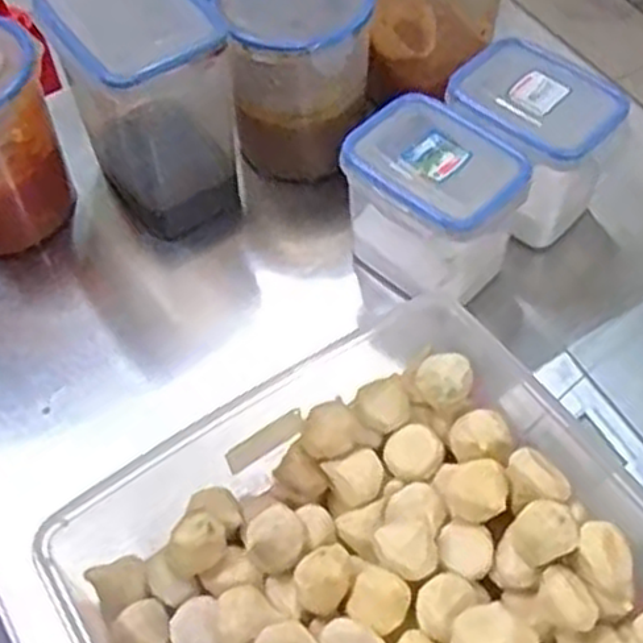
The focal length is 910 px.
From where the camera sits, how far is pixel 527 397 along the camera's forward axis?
0.643 metres

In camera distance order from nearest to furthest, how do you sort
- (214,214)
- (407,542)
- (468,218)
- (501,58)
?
(407,542) → (468,218) → (501,58) → (214,214)

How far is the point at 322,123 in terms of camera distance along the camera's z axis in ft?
2.508

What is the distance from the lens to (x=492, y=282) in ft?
2.390

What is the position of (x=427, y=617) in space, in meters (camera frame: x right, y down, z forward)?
(0.057, 0.158, 0.495)

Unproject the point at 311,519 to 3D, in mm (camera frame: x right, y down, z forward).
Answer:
(-6, 117, 549)

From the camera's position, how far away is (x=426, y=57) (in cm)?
79.9

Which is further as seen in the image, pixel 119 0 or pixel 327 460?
pixel 119 0

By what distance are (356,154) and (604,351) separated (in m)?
0.228

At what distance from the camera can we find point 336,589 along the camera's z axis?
50.3cm

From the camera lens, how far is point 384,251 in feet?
2.391

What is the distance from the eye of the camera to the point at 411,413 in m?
0.585

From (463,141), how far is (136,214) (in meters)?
0.289

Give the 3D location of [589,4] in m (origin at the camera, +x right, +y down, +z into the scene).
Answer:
(0.617, -0.730, 2.053)

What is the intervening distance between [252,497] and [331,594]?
0.393 ft

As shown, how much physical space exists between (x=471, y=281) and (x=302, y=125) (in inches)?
7.87

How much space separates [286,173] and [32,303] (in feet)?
0.795

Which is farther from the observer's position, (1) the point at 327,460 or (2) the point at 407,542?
(1) the point at 327,460

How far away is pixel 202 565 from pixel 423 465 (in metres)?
0.142

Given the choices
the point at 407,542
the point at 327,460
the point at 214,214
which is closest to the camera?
the point at 407,542

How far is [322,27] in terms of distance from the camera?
685 mm

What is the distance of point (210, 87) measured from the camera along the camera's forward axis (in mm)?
689

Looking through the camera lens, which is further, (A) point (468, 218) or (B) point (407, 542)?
(A) point (468, 218)
